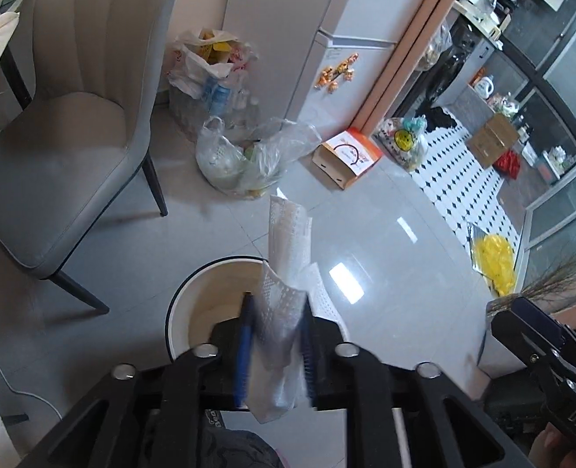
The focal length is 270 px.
<question>From the camera, how far is the folded white paper towel at pixel [288, 258]?</question>
<answer>4.2 inches</answer>
<question>What's the distance from my viewpoint to the point at [190, 205]?</question>
<answer>35.1 inches</answer>
<question>Depth to the point at [156, 232], please.</question>
<answer>31.9 inches</answer>
<question>Please compare the point at [219, 69] and the point at [93, 128] and say which is nearer to the camera.</question>
<answer>the point at [93, 128]</answer>
<question>Quick check: how far is the point at [190, 205] from the point at [421, 146]?</question>
<answer>47.6 inches</answer>
<question>Looking at this photo, what's the depth of the point at [254, 308]?</question>
<answer>4.2 inches</answer>
<question>how far away is the point at [219, 69] from the folded white paper towel at pixel [288, 258]</question>
<answer>33.8 inches</answer>
